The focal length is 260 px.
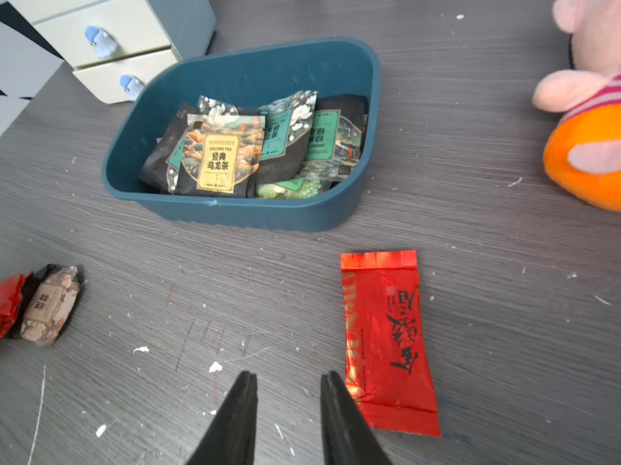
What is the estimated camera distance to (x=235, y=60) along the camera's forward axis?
0.262 metres

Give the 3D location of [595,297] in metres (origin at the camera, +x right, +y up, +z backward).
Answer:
(0.177, -0.038, -0.174)

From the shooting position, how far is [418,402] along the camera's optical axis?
0.159 meters

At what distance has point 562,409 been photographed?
0.509ft

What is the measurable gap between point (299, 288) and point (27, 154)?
52.1 cm

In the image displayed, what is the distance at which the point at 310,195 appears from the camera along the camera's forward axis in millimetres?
214

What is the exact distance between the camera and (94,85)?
14.43 inches

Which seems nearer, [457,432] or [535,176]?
[457,432]

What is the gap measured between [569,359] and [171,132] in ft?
1.142

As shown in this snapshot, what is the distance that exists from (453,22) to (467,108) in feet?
0.418

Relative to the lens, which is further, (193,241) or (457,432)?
(193,241)

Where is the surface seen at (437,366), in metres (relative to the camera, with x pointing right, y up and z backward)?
(0.082, -0.081, -0.174)

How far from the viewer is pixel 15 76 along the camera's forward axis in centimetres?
47.6

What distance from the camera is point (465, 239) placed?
204 mm

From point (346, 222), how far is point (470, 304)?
0.346ft

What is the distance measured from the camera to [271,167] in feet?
0.727

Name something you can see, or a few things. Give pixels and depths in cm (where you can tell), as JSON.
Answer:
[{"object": "grey wood-look table", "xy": [498, 281], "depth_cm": 18.8}, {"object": "small flat foil tea bags", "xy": [220, 161], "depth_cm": 22.9}, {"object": "dark teal plastic storage box", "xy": [241, 208]}]

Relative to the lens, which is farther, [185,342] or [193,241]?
[193,241]
